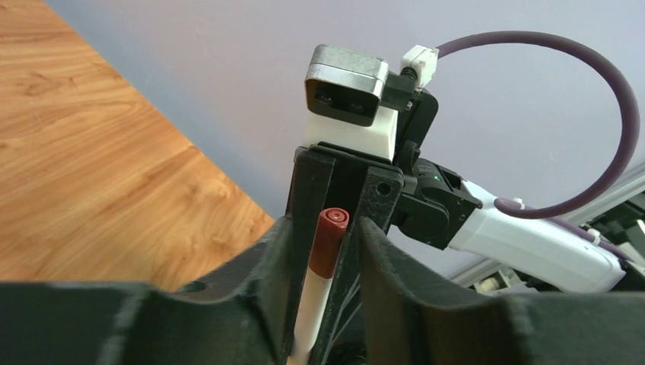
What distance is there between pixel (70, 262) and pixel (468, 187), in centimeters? 39.3 centimeters
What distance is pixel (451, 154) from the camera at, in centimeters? 62.4 centimeters
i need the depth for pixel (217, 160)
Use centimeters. 66.6 centimeters
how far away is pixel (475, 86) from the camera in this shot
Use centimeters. 57.2 centimeters
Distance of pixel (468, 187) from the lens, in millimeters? 319 millimeters
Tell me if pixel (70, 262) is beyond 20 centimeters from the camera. yes
